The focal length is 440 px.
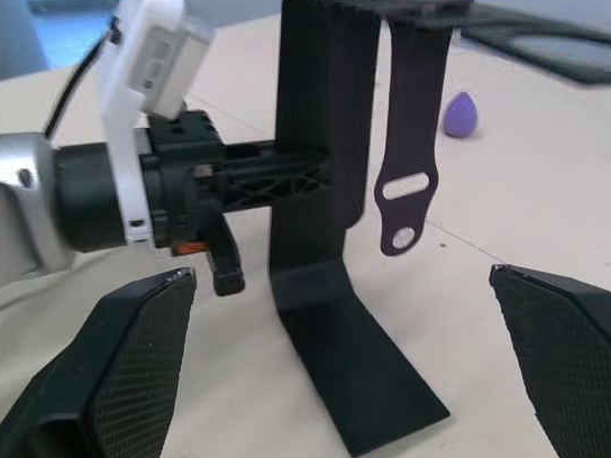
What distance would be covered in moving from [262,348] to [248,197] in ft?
0.29

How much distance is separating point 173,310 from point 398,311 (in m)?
0.20

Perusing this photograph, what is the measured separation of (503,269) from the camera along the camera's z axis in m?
0.10

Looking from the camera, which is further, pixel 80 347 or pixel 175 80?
pixel 175 80

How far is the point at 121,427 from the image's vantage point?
6.3cm

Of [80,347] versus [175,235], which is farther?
[175,235]

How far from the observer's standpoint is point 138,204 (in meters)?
0.17

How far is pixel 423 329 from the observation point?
0.26 metres

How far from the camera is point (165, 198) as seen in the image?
0.18 meters

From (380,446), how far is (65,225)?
0.17 metres

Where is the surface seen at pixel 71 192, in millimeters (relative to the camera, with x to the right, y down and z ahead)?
(-94, -15, 175)

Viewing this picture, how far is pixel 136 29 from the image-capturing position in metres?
0.14

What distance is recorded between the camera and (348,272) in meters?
0.29

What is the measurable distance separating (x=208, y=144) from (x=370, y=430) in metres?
0.15

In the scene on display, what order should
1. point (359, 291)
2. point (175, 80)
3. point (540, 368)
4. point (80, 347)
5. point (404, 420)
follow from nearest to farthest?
point (80, 347), point (540, 368), point (175, 80), point (404, 420), point (359, 291)

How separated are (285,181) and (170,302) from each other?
5.16 inches

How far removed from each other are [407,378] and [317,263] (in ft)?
0.28

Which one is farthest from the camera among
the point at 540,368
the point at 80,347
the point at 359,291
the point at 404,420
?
the point at 359,291

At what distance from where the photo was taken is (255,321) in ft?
0.85

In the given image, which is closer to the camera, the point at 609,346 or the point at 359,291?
the point at 609,346

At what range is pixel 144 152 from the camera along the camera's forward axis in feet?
0.58

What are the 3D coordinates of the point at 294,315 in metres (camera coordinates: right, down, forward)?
(-0.006, 0.051, 0.258)

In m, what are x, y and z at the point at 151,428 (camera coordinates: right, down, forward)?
(-0.026, 0.034, 0.074)
